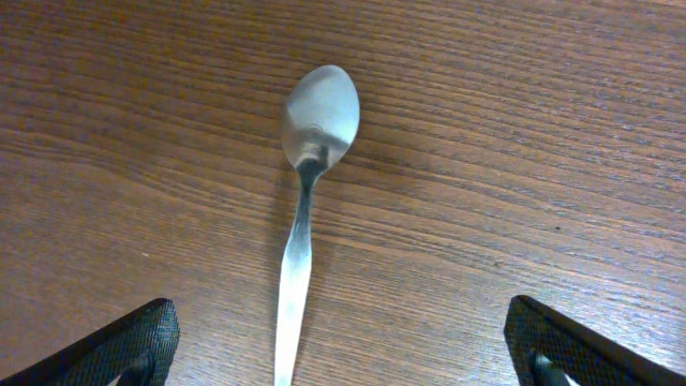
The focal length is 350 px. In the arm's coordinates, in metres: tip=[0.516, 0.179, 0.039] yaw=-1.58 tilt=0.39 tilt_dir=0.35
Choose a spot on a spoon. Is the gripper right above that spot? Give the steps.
Spoon: at (319, 119)
Where the gripper would land: (357, 267)
Gap right in the image ≈ -0.013 m
Gap up in the image ≈ 0.057 m
Image right, in the arm's axes = (cos(yaw), sin(yaw)) = (cos(-1.58), sin(-1.58)) = (-0.009, -1.000)
Image up, in the arm's axes = (-sin(yaw), cos(yaw)) = (1.000, -0.009)
Move = gap right * image right + gap up * image up = -0.013 * (-0.009, -1.000) + 0.057 * (1.000, -0.009) = (0.057, 0.012) m
Goal = tip + move = (0.516, 0.179) + (0.057, 0.012) = (0.573, 0.191) m
Distance to move = sqrt(0.057^2 + 0.012^2) = 0.058 m
Lined up (within 0.02 m)? 0.058 >= 0.02, so no
